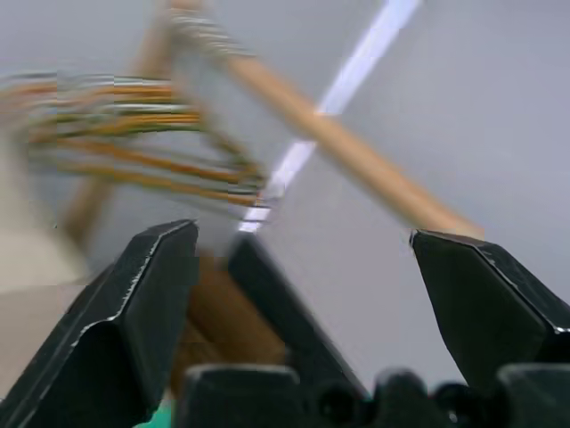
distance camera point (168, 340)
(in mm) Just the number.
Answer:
77
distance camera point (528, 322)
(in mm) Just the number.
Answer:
62
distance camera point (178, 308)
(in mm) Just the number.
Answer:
84
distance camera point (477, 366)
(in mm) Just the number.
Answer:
73
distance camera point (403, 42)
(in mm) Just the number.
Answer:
812
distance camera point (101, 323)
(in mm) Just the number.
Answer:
58
